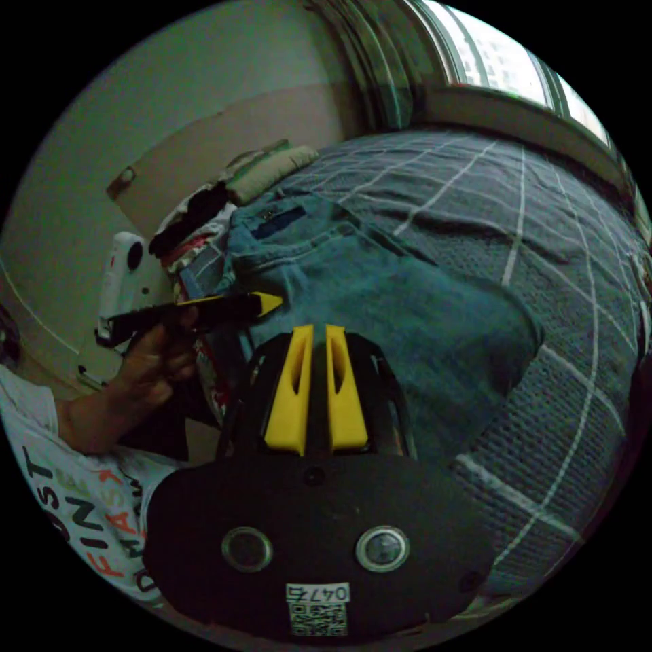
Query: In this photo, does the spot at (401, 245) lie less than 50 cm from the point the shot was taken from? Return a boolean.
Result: True
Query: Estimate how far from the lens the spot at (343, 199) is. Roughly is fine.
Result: The depth is 41 cm.
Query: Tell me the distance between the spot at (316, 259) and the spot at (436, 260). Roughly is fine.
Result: Somewhere around 18 cm.
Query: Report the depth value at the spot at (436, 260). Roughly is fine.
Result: Roughly 24 cm from the viewpoint.
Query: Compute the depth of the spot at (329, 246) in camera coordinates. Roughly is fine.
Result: 29 cm.
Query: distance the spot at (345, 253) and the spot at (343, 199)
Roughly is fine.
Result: Best guess: 25 cm.
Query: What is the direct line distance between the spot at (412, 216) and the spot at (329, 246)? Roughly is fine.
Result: That's roughly 17 cm.
